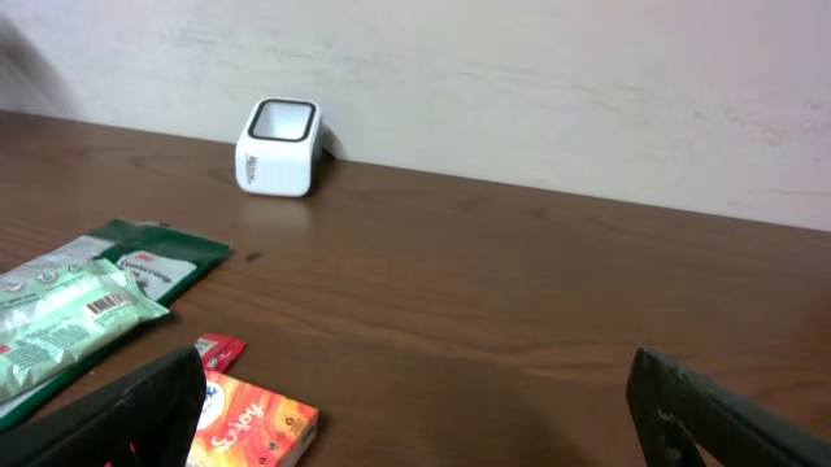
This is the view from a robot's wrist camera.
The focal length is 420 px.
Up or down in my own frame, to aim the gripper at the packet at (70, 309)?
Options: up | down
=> down
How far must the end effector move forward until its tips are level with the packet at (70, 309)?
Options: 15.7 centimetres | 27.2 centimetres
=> 15.7 centimetres
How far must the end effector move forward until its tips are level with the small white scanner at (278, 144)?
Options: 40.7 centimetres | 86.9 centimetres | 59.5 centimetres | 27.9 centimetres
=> 40.7 centimetres
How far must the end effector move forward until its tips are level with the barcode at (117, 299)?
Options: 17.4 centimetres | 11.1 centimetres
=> 17.4 centimetres
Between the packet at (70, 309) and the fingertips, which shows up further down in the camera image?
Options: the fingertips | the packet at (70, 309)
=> the fingertips
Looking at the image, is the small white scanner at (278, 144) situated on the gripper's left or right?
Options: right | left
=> left
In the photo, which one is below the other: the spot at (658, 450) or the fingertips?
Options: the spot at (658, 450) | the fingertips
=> the spot at (658, 450)
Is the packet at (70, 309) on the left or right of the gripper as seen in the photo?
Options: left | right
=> left
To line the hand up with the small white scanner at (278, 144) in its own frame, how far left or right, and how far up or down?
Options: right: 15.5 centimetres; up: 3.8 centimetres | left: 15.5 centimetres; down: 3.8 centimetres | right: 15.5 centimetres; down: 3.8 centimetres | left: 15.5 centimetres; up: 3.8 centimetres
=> left: 15.5 centimetres; down: 3.8 centimetres
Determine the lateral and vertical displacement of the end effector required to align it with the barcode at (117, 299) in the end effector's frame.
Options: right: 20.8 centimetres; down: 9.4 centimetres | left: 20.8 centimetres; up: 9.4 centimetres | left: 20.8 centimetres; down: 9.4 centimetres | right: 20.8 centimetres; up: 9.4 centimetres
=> left: 20.8 centimetres; down: 9.4 centimetres
